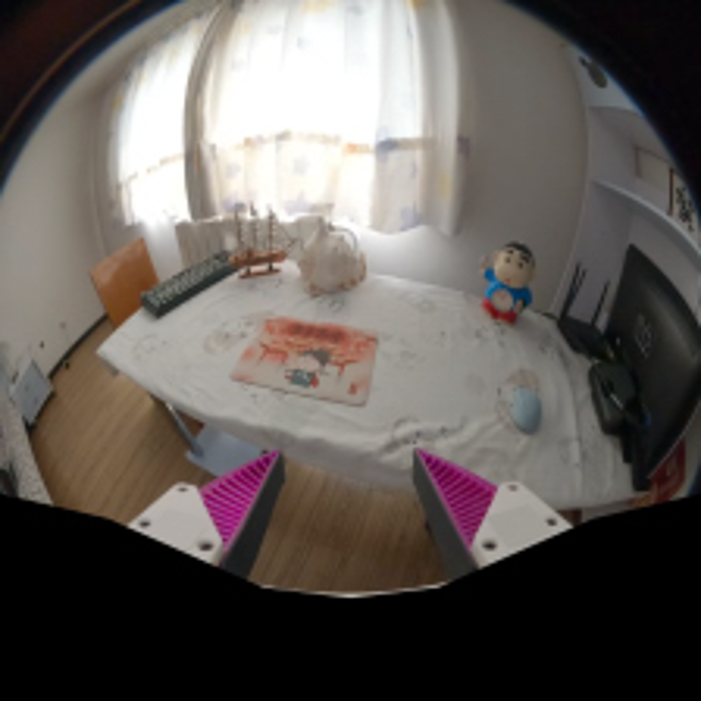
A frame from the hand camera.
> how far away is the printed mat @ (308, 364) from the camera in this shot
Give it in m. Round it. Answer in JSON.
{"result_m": 0.52}
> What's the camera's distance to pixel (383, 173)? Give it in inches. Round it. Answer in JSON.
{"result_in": 28}
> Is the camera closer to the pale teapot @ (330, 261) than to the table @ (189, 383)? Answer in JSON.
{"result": false}
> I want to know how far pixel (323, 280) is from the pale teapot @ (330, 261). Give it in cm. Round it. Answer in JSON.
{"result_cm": 5}
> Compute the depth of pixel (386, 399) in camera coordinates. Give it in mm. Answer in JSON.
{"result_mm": 473}
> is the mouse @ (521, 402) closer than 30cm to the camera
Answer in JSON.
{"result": false}
